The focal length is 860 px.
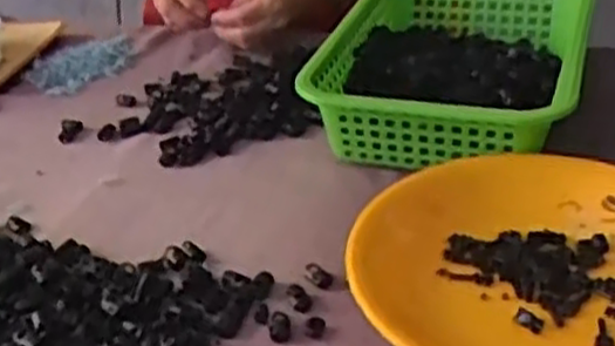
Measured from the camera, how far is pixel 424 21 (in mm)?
913

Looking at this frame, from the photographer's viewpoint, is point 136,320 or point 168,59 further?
point 168,59

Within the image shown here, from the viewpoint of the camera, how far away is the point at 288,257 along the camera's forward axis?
0.639 meters

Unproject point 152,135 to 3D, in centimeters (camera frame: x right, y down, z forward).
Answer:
(-14.4, -3.5, 78.9)

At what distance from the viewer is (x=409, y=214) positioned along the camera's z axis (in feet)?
1.925

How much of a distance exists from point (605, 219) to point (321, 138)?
241mm

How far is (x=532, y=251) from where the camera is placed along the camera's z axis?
1.982 ft

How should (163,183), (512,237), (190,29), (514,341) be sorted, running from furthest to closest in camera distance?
(190,29)
(163,183)
(512,237)
(514,341)

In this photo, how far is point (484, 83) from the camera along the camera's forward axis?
74.0cm

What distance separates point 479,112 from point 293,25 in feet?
1.305

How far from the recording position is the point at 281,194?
69.5cm

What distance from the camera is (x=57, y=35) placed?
0.988m

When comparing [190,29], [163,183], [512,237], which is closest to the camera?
[512,237]

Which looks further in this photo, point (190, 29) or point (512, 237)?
point (190, 29)

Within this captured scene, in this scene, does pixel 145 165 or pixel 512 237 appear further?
pixel 145 165

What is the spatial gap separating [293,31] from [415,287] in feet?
1.664

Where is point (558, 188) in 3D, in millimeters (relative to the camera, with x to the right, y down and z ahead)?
(185, 11, 641)

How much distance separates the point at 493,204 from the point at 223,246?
20.5 centimetres

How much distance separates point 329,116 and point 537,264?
0.678ft

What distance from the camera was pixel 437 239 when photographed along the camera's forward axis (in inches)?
24.34

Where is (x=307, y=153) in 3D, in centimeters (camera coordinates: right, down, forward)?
(0.0, -1.7, 73.9)

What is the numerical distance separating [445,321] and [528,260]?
0.086 meters

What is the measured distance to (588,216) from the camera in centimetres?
62.9
